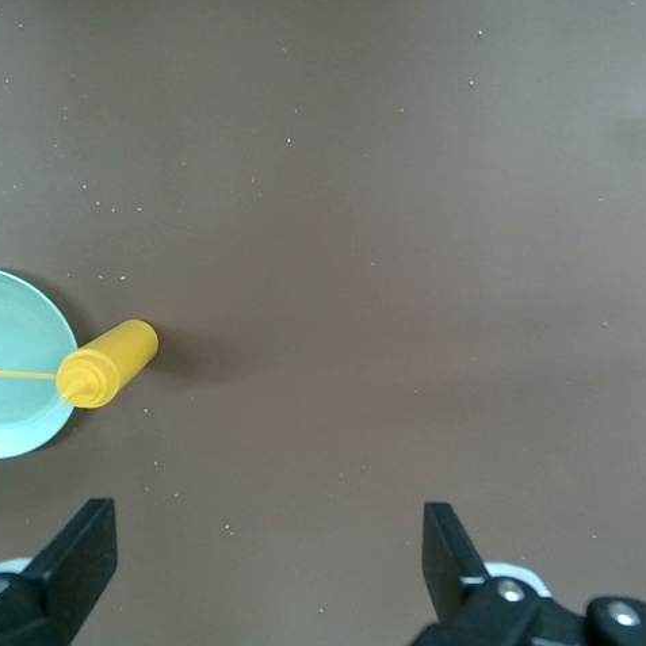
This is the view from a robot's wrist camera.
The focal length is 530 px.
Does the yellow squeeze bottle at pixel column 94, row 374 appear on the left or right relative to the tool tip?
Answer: left
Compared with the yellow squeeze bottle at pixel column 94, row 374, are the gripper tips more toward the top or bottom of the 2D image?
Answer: bottom
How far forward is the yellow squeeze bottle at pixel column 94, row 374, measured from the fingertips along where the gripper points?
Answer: around 23.1 cm
